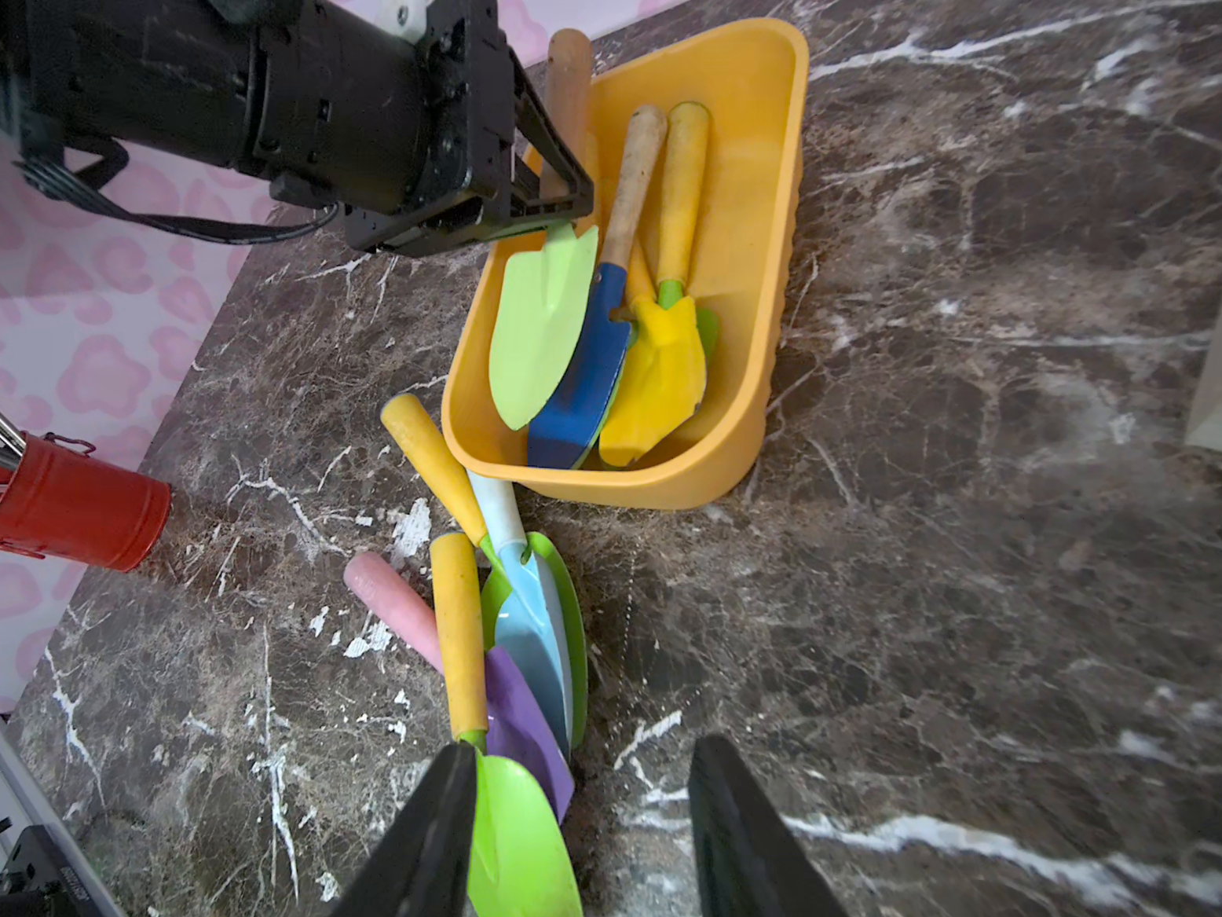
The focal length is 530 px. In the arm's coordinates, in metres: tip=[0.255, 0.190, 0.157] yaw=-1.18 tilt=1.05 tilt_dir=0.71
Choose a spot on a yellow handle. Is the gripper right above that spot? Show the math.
Yellow handle: at (402, 417)
Where the gripper would land: (753, 784)
Error right in the image ≈ -0.163 m
Error up in the image ≈ 0.175 m
Image right, in the arm's axes = (cos(yaw), sin(yaw)) = (cos(-1.18), sin(-1.18)) = (0.381, -0.925)
Image up, in the arm's axes = (-sin(yaw), cos(yaw)) = (0.925, 0.381)
Move = error right · image right + error up · image up = -0.163 · (0.381, -0.925) + 0.175 · (0.925, 0.381) = (0.100, 0.217) m
Target = tip + move = (0.255, 0.190) + (0.100, 0.217) = (0.355, 0.407) m
Length of the move = √(0.100² + 0.217²) = 0.239 m
Lined up (within 0.02 m)? 0.239 ≥ 0.02, so no
